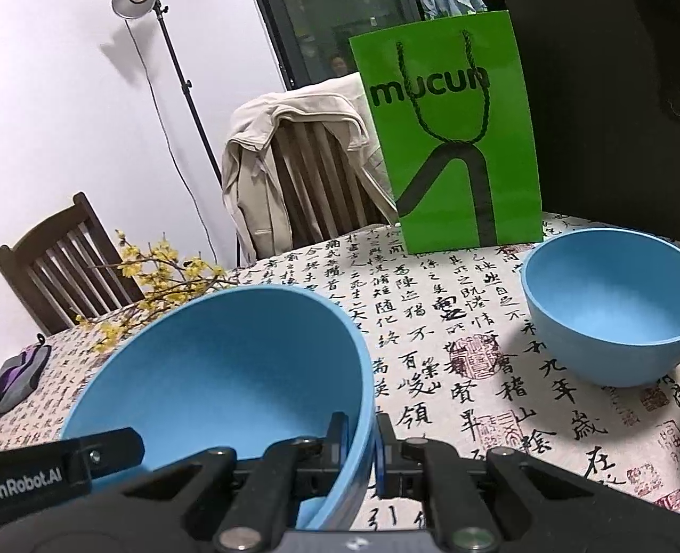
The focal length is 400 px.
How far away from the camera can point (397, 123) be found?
0.414 metres

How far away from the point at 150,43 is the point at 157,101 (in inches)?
11.10

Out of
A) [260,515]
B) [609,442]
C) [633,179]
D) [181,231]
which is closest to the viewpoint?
[260,515]

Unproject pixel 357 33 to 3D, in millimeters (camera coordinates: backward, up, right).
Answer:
(-1675, 1194, 68)

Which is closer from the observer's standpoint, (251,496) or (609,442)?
(251,496)

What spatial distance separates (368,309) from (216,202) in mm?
1483

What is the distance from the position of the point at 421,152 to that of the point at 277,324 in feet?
1.050

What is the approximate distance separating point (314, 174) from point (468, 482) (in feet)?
3.851

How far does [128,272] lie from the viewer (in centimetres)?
43.3

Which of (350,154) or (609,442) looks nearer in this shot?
(609,442)

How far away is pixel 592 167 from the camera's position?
40.9 cm

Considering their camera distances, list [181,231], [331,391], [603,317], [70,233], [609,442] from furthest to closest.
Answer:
[181,231]
[70,233]
[603,317]
[609,442]
[331,391]

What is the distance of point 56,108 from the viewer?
99.4cm

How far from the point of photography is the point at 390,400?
29.5cm

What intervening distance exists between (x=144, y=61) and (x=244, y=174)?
3.006ft

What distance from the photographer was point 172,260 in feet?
1.741

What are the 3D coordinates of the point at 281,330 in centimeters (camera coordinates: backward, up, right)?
(-17.5, -2.4, -2.6)

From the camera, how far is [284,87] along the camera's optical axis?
1.705 m

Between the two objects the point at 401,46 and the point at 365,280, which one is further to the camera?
the point at 365,280

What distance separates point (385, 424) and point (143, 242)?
1502 millimetres

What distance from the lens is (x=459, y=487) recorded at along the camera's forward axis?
0.065 metres

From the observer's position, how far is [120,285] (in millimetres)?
1130

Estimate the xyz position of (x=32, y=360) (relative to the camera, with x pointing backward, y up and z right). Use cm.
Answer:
(-59.4, -13.9, -61.0)
